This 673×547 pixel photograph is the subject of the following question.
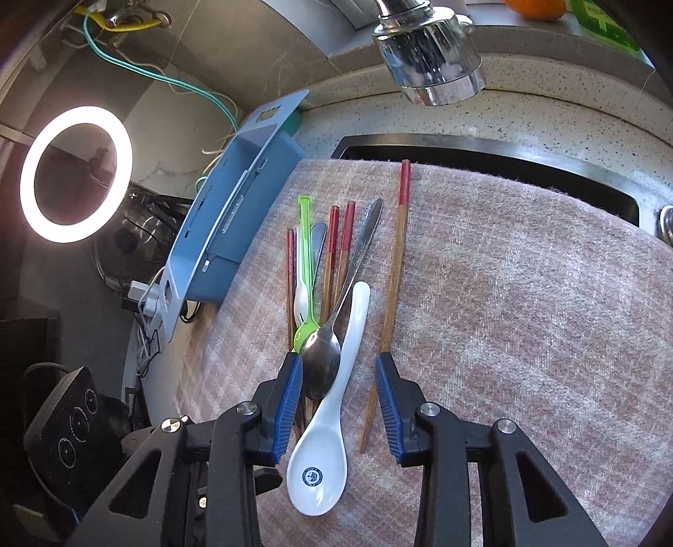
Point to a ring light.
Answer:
[75,172]

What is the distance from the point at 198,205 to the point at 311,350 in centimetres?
36.1

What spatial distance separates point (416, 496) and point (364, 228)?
194 millimetres

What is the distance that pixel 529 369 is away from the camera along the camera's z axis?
10.5cm

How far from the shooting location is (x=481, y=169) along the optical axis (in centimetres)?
19.1

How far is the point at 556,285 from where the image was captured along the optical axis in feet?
0.346

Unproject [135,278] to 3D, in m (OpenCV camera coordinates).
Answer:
(-0.596, -0.042, 0.591)

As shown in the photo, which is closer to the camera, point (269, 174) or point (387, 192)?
point (387, 192)

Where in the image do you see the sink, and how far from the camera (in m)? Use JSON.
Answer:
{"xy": [504, 160], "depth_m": 0.171}

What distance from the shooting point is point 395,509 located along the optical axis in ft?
0.389

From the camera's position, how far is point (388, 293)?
0.169 m

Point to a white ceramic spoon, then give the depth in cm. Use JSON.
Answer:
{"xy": [324, 454], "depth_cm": 15.3}

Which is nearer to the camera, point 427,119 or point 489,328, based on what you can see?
point 489,328

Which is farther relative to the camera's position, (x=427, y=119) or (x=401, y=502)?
(x=427, y=119)

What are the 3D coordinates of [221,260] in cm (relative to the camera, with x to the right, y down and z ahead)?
(-14.7, -4.0, 30.2)

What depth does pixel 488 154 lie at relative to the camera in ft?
0.595

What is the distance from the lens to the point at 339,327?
0.191 metres

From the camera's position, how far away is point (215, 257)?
29.4 cm

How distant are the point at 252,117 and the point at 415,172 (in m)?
0.338

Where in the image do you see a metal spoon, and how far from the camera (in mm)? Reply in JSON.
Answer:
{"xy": [321, 366], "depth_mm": 170}

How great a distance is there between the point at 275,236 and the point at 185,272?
21.7cm
